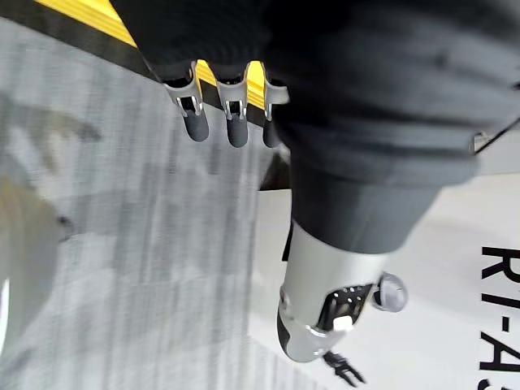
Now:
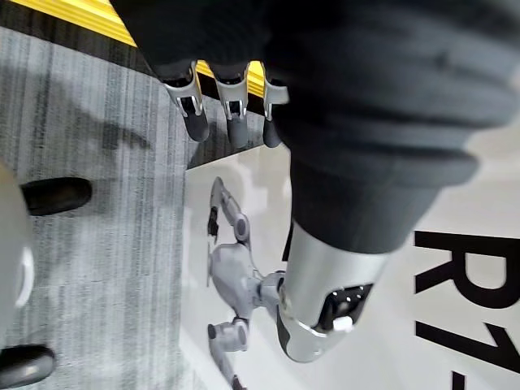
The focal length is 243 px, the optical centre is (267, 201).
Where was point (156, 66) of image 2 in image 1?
on the gripper
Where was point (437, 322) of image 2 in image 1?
[494, 295]
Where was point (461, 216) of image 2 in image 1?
[508, 238]
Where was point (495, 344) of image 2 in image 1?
out of view
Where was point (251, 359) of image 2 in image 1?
hidden
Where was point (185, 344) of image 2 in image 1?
[254, 333]
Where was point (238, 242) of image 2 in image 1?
hidden
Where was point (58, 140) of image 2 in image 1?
[170, 166]
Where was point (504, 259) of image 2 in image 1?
out of view
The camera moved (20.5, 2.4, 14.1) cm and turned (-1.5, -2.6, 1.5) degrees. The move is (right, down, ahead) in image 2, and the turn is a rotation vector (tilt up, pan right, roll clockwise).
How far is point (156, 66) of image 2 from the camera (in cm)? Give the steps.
In image 1: it moves with the camera, so can't triangulate
Depth: about 8.0 cm
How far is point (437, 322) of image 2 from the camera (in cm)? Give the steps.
In image 1: (494, 295)
Lens distortion: small
Corrected for the turn = (494, 295) rotated by (1.5, 2.6, -1.5) degrees = (516, 286)
Shift in x = 516 - 437 = 79 px
Pixels from centre = 516 - 267 = 249 px
Depth = (focal length * move right - pixels from centre * move ahead) / shift = (243 * 20.5 - 249 * 14.1) / 79 = (4981.5 - 3510.9) / 79 = 1470.6 / 79 = 18.6 cm
